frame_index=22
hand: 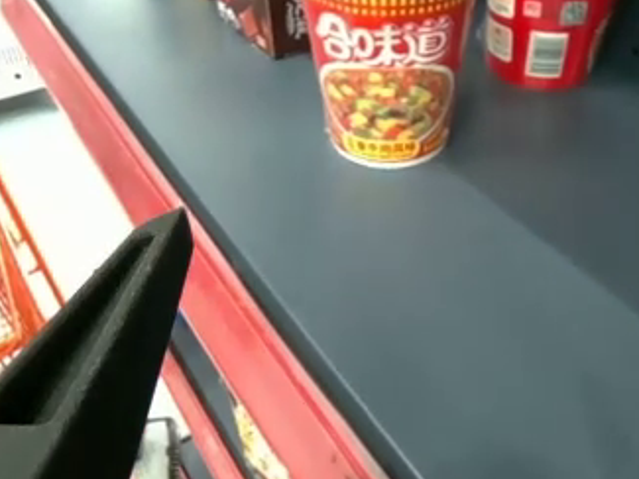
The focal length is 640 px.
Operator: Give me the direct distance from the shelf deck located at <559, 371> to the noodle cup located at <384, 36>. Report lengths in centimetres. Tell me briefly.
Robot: Around 17.2 centimeters, point to point.
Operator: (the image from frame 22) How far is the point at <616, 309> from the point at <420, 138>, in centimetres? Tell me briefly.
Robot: Somewhere around 13.9 centimeters.
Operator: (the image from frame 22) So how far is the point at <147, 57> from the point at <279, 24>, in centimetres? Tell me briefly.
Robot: Close to 9.9 centimeters.
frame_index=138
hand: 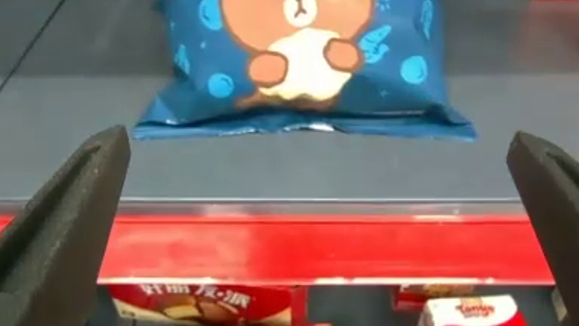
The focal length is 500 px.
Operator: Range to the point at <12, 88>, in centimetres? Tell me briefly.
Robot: Around 35.3 centimeters.
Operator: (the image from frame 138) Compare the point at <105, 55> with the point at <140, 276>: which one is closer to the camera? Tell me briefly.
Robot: It's the point at <140, 276>.
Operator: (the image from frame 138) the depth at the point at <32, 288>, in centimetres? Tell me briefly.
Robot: The camera is 7.7 centimeters from the point at <32, 288>.
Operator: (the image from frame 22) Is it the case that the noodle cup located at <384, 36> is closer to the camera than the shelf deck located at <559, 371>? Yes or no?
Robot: No.
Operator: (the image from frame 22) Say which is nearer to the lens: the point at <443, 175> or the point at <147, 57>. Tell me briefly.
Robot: Should be the point at <443, 175>.
